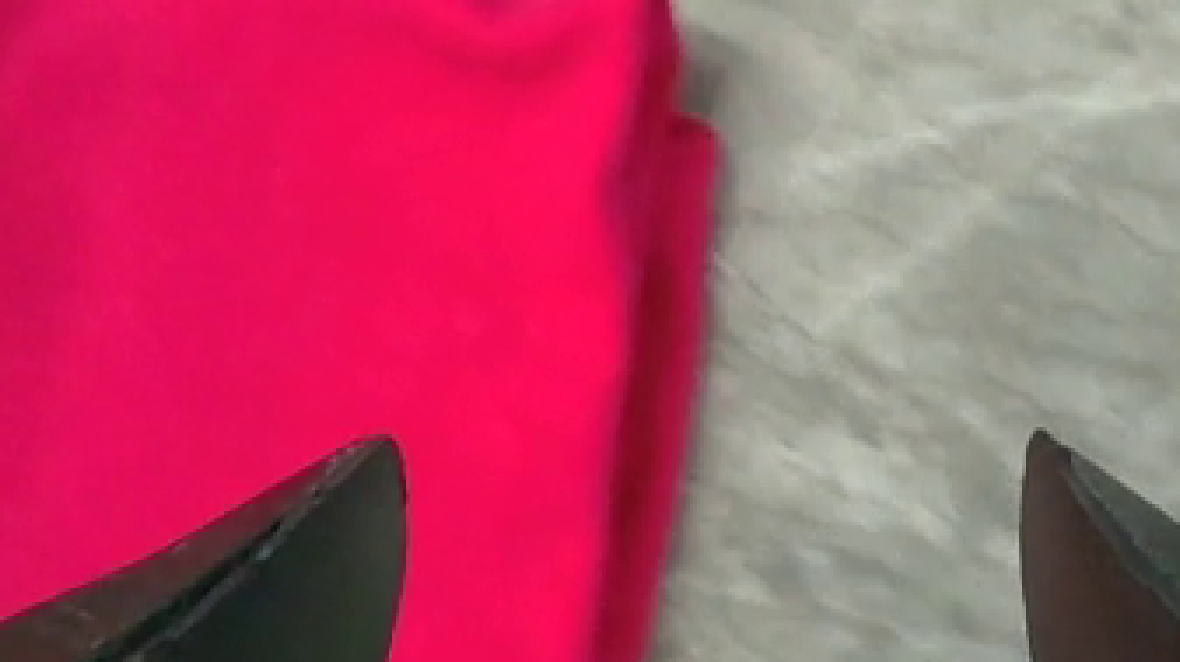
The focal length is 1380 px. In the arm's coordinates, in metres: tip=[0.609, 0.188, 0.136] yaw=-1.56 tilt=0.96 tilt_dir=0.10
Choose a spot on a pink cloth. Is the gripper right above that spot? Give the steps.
Pink cloth: at (40, 222)
Going straight down, the gripper lands at: (814, 446)
Offset right in the image ≈ -0.156 m
Offset up in the image ≈ 0.044 m
Image right, in the arm's axes = (cos(yaw), sin(yaw)) = (cos(-1.56), sin(-1.56)) = (0.011, -1.000)
Image up, in the arm's axes = (-sin(yaw), cos(yaw)) = (1.000, 0.011)
Move = offset right * image right + offset up * image up = -0.156 * (0.011, -1.000) + 0.044 * (1.000, 0.011) = (0.042, 0.156) m
New position = tip + move = (0.609, 0.188) + (0.042, 0.156) = (0.651, 0.344) m
Length of the move = sqrt(0.042^2 + 0.156^2) = 0.162 m
Lined up (within 0.02 m)? 0.162 >= 0.02, so no
